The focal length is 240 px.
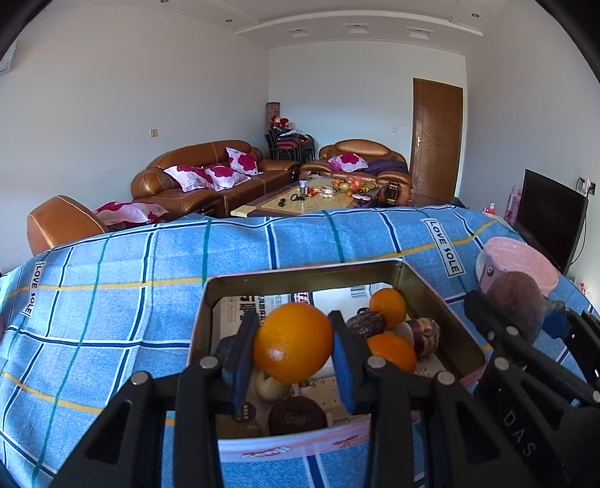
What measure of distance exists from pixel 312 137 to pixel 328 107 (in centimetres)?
62.7

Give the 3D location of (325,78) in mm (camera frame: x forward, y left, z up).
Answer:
(3386, -465, 2894)

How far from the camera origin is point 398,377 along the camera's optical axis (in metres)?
0.07

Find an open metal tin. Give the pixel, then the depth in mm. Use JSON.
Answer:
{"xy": [300, 276], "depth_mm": 225}

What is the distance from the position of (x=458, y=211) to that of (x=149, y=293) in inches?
18.73

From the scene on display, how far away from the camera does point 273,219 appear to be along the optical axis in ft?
0.99

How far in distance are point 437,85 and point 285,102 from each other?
2725 mm

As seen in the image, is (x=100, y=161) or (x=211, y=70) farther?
(x=211, y=70)

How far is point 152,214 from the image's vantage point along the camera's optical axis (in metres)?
1.21

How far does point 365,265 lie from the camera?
0.23 metres

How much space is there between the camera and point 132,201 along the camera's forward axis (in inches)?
76.28

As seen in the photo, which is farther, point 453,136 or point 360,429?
point 453,136

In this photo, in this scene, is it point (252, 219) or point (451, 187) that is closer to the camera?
point (252, 219)

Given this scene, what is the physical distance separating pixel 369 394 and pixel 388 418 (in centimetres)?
1.5

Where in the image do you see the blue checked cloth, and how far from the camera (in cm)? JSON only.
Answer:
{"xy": [118, 287], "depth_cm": 21.7}

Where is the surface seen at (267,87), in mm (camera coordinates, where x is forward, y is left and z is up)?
(3693, 575, 2942)

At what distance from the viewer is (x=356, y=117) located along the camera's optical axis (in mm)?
3514

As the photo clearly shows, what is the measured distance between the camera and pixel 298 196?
1.69 meters

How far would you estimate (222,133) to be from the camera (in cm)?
300.2
